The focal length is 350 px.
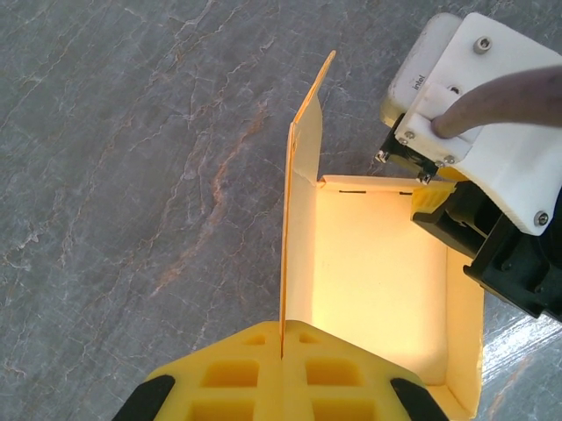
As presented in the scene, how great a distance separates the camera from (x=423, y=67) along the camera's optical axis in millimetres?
121

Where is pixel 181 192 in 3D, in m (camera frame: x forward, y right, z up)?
(0.280, -0.077, 0.015)

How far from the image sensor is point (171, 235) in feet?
0.915

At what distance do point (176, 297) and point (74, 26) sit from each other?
25.1cm

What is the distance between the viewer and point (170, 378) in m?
0.064

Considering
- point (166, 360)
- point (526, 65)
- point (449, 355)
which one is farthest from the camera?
point (166, 360)

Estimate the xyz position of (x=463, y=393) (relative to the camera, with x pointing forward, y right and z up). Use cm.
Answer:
(23.1, 12.6, -12.3)

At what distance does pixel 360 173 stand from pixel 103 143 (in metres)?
0.214

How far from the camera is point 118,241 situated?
0.928 ft

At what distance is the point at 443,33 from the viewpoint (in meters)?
0.119

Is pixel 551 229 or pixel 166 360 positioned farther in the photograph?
pixel 166 360

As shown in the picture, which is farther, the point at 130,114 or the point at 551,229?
the point at 130,114

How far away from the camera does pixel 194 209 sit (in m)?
0.278

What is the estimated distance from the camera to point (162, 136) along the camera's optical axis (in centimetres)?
28.4

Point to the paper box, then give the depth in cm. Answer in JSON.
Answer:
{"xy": [378, 272], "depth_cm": 25.4}

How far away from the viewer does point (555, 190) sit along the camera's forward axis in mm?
126

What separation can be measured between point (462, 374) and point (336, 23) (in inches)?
10.88

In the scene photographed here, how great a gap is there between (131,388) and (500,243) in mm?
280
